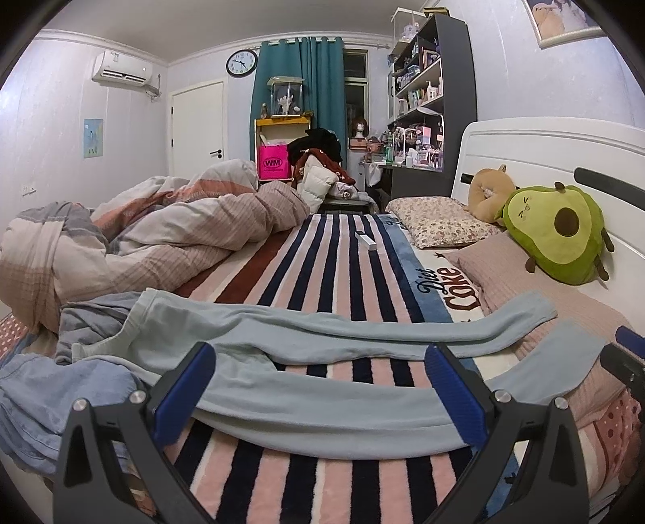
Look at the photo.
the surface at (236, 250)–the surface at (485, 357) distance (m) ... 0.77
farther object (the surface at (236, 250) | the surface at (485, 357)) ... surface at (236, 250)
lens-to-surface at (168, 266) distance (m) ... 0.55
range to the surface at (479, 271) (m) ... 0.58
